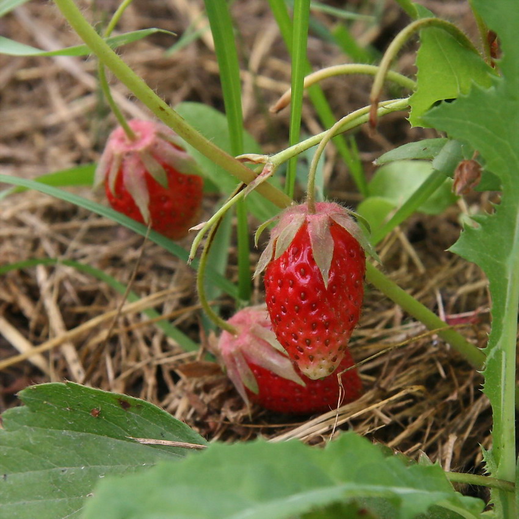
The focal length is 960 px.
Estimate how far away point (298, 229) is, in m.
0.19
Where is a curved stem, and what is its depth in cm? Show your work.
Location: (341, 72)
Edges: (270, 108), (410, 77)
Apparent size = √((410 − 270)² + (108 − 77)²) = 143 px
Physical size ≈ 3.1 cm
Depth = focal length × physical size ÷ apparent size = 960 × 3.1 ÷ 143 = 20.8 cm
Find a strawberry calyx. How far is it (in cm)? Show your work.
Location: (315, 234)
Edges: (267, 243), (360, 226)
Apparent size = √((360 − 267)² + (243 − 226)²) = 95 px
Physical size ≈ 1.9 cm
Depth = focal length × physical size ÷ apparent size = 960 × 1.9 ÷ 95 = 19.2 cm
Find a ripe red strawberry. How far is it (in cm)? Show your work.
Location: (314, 284)
Edges: (313, 378), (317, 203)
Apparent size = √((317 − 313)² + (378 − 203)²) = 175 px
Physical size ≈ 3.5 cm
Depth = focal length × physical size ÷ apparent size = 960 × 3.5 ÷ 175 = 19.2 cm
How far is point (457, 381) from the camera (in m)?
0.23
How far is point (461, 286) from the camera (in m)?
0.26
